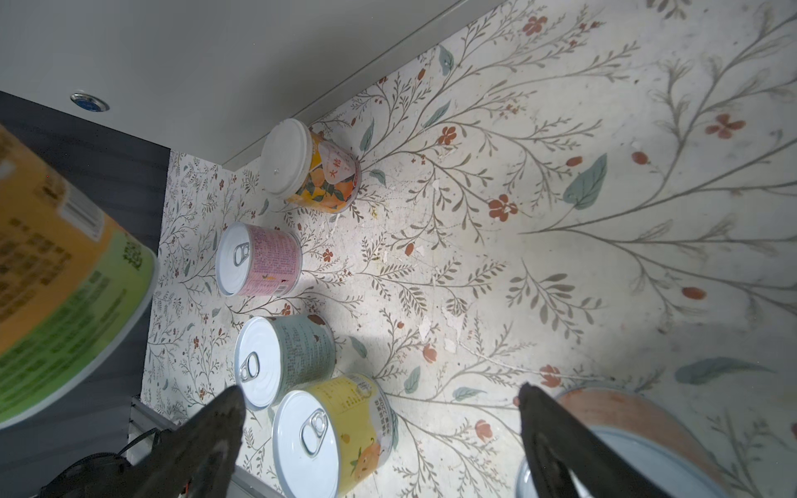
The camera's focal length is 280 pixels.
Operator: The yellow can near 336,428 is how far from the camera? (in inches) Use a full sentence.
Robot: From the lens, the yellow can near 336,428 is about 7.4in away.
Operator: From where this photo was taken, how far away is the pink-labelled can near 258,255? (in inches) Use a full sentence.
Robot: The distance between the lens and the pink-labelled can near 258,255 is 11.1in.
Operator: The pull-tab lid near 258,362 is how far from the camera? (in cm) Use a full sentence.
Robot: The distance between the lens and the pull-tab lid near 258,362 is 24.8cm.
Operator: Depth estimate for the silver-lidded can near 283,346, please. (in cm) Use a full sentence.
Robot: The silver-lidded can near 283,346 sits 23.4cm from the camera.
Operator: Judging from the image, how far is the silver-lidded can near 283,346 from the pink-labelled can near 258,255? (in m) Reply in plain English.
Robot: Straight-line distance, the silver-lidded can near 283,346 to the pink-labelled can near 258,255: 0.095m.
